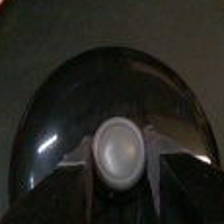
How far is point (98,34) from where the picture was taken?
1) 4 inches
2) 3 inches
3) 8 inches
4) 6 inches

3) 8 inches

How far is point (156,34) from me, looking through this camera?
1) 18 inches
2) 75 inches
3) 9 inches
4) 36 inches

3) 9 inches

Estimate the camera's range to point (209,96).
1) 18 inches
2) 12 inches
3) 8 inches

3) 8 inches

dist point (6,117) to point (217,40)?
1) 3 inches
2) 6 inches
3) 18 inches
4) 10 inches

2) 6 inches

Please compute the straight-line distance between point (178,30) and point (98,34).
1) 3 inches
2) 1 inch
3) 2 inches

3) 2 inches

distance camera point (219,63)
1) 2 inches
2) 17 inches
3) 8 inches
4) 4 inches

3) 8 inches

